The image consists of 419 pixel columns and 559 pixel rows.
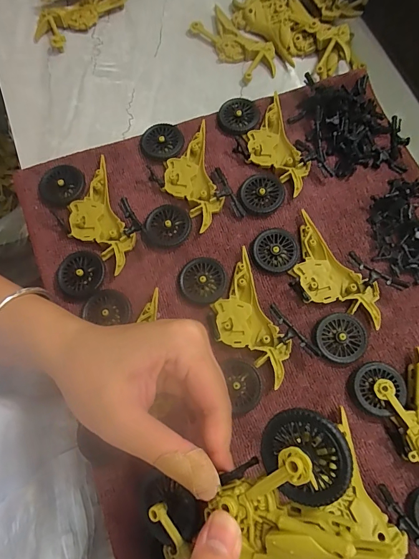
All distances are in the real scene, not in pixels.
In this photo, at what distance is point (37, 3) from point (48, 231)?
266mm

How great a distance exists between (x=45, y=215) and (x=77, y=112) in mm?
114

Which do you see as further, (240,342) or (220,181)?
(220,181)

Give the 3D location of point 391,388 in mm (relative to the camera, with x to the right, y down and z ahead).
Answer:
(127, 76, 248)

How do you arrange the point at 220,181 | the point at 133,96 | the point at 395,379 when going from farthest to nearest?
the point at 133,96
the point at 220,181
the point at 395,379

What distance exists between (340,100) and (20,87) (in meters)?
0.306

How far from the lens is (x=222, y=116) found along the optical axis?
328 millimetres

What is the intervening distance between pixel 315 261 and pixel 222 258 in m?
0.075

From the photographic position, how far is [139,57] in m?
0.360

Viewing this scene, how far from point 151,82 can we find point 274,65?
0.402 feet

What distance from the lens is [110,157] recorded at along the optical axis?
1.038ft

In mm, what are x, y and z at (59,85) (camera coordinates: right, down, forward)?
(-148, -191, 352)

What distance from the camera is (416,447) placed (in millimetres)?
238

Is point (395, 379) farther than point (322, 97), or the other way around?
point (322, 97)

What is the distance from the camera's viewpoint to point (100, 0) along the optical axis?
0.365m

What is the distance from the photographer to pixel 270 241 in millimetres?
289

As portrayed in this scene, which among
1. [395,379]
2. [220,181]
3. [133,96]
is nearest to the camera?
[395,379]

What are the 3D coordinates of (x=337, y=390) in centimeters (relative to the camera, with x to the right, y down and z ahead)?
(9.4, 8.2, 26.3)

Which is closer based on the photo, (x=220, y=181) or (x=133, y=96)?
(x=220, y=181)

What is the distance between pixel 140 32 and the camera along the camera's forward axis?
37.2 cm

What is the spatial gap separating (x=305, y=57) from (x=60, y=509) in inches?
17.68

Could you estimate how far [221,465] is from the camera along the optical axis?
0.173 meters

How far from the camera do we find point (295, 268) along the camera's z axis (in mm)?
284
